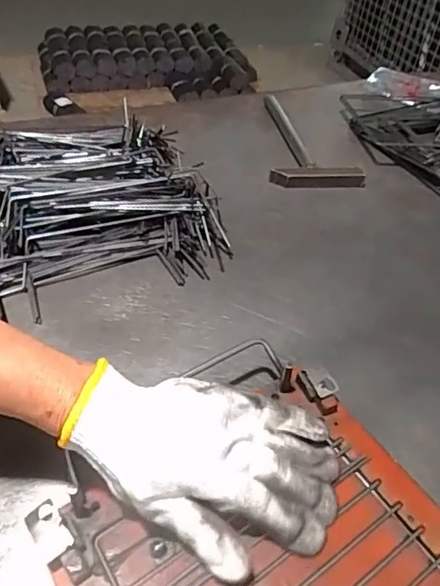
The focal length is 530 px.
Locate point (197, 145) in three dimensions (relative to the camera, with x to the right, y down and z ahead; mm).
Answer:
(-31, -211, 742)

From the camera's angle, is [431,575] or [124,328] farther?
[124,328]

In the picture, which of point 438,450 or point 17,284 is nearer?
point 438,450

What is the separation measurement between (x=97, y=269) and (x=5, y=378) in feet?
0.785

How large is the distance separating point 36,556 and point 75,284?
0.253m

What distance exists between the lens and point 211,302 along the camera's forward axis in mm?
537

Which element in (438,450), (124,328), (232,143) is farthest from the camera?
(232,143)

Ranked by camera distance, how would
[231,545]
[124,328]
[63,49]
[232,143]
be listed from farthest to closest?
[63,49], [232,143], [124,328], [231,545]

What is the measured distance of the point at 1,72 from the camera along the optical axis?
2.394 m

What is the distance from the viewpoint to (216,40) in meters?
2.134

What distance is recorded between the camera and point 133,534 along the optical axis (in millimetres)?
368

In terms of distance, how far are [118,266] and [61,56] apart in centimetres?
181.4

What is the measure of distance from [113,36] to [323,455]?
226.7 centimetres

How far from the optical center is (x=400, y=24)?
2.017m

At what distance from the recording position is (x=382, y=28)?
214.5 centimetres

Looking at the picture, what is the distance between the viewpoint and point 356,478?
0.397 m

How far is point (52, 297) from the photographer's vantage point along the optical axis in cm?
52.5

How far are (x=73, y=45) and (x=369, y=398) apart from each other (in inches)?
79.82

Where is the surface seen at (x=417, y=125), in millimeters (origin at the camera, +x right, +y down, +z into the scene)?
(307, -261, 797)

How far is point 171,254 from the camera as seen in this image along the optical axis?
561 millimetres

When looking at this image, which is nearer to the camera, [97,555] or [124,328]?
[97,555]

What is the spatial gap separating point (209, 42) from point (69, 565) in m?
2.182

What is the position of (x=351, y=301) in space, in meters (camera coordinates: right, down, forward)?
(0.136, 0.008, 0.541)
